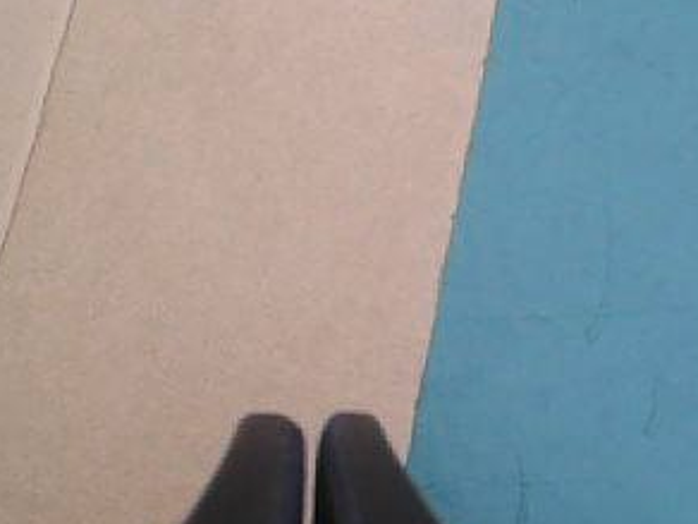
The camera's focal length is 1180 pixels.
the spot at (433, 453) camera distance - 259 mm
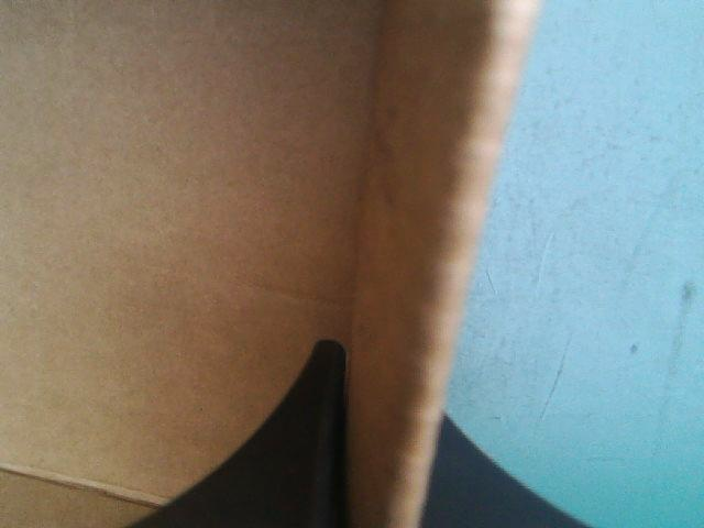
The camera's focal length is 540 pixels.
the spot at (648, 323) camera distance - 226 mm
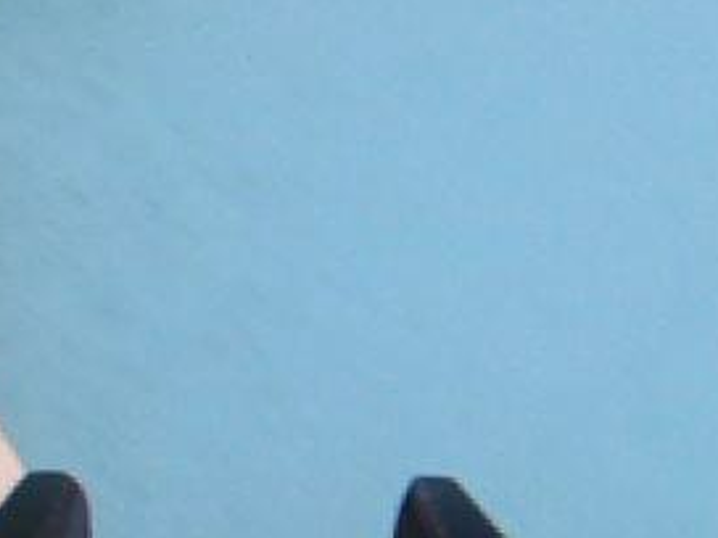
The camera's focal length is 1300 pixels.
the teal-green cover at (310, 48) camera distance - 336 mm
